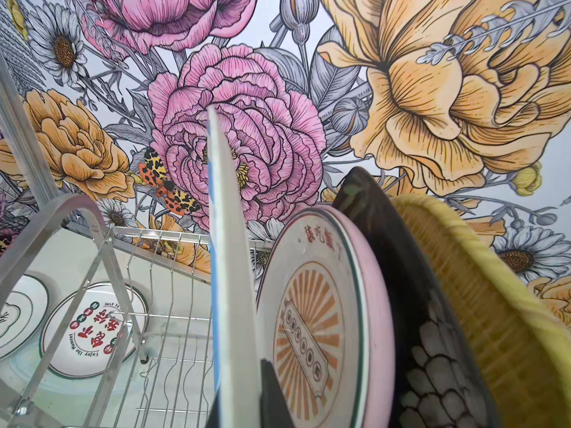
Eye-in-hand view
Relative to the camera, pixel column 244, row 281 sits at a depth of eight centimetres.
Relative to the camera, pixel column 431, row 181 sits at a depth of forty-three centimetres.
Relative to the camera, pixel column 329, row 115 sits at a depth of forty centimetres.
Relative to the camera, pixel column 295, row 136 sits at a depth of forty-two centimetres.
